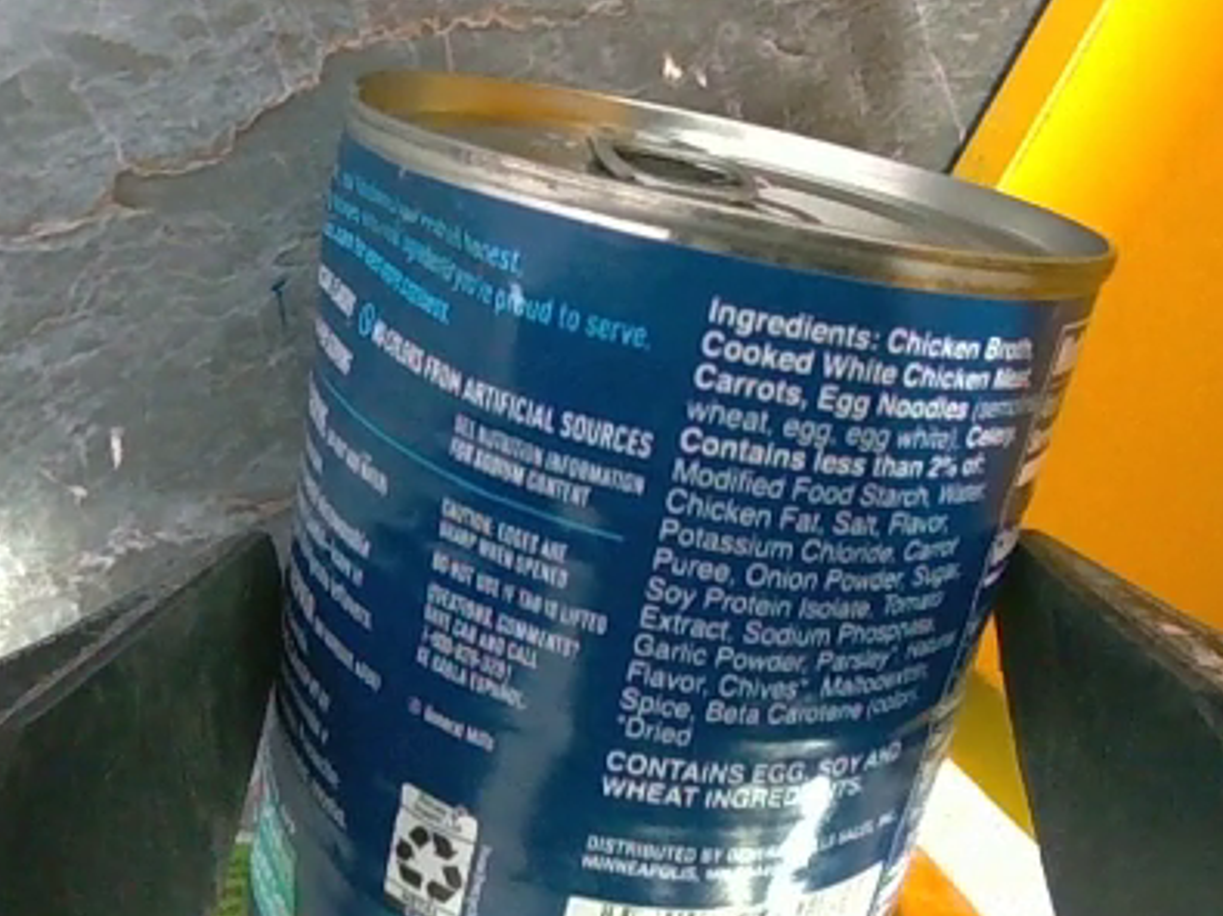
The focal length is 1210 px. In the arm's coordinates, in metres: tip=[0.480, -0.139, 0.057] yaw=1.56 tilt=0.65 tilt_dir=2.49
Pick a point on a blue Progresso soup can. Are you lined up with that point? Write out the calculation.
Blue Progresso soup can: at (682, 394)
Spot straight below the gripper: (630, 540)
Offset right in the picture ≈ -0.013 m (as if seen from straight overhead; perspective puts the point's pixel right of the landing spot)
Offset up in the picture ≈ 0.036 m
Picture right, in the arm's axes = (cos(yaw), sin(yaw)) = (cos(1.56), sin(1.56)) = (0.011, 1.000)
Picture up, in the arm's axes = (-sin(yaw), cos(yaw)) = (-1.000, 0.011)
Move = offset right × picture right + offset up × picture up = -0.013 × (0.011, 1.000) + 0.036 × (-1.000, 0.011) = (-0.036, -0.013) m
Target = tip + move = (0.480, -0.139) + (-0.036, -0.013) = (0.444, -0.152) m
Distance to move = √((-0.036)² + (-0.013)²) = 0.038 m
Lined up (within 0.02 m)? 0.038 ≥ 0.02, so no
